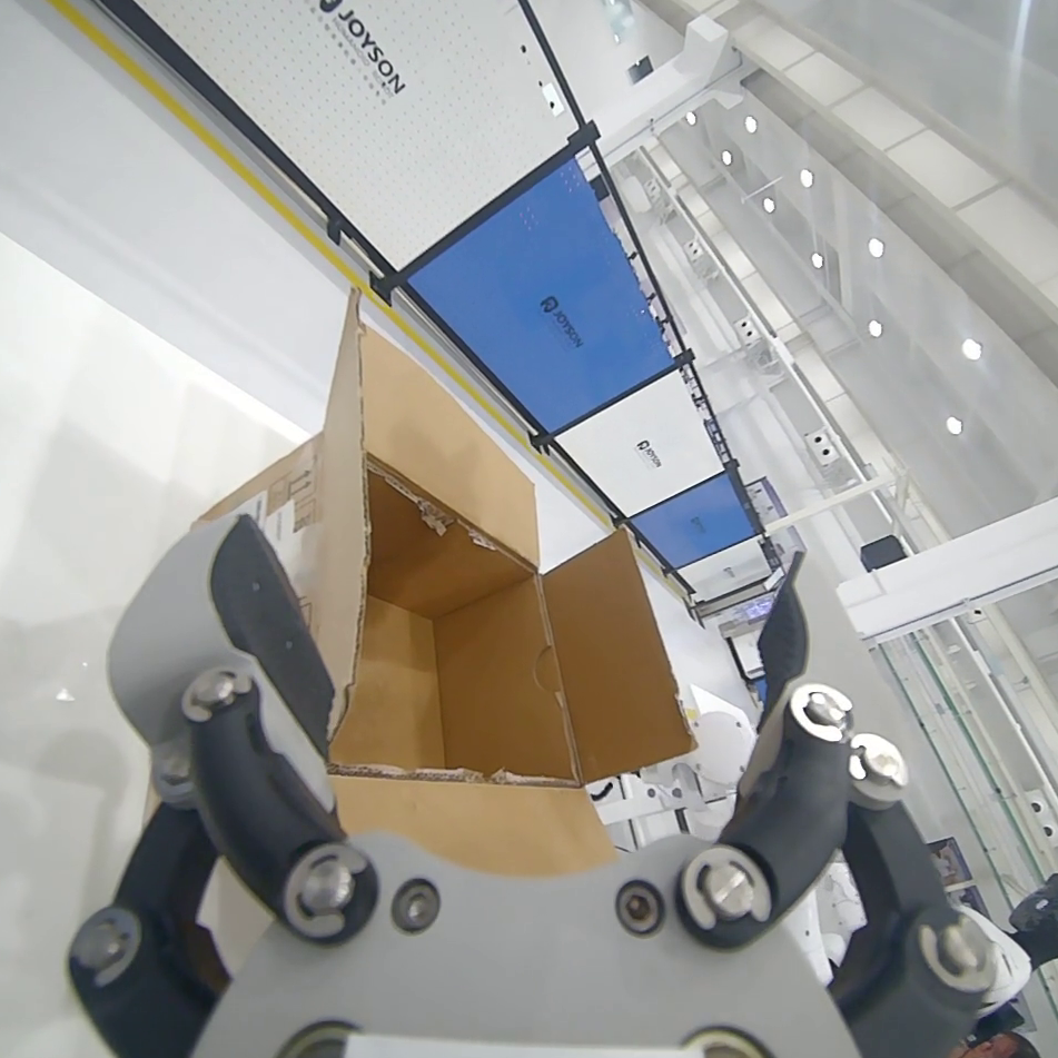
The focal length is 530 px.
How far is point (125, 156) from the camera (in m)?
1.440
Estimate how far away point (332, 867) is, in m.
0.059
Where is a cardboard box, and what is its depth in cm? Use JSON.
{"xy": [493, 689], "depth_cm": 56.9}
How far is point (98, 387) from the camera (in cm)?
40.9
